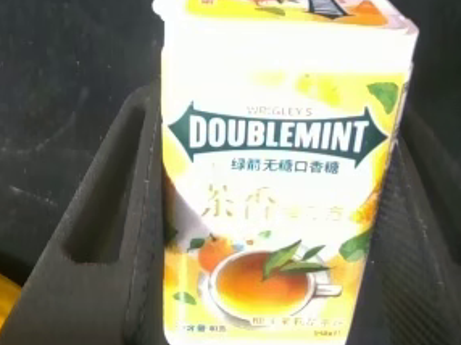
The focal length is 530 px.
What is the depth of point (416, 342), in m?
0.09
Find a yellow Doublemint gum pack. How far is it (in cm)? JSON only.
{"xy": [289, 42], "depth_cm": 9.1}
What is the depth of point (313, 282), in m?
0.12
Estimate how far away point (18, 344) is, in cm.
7.5
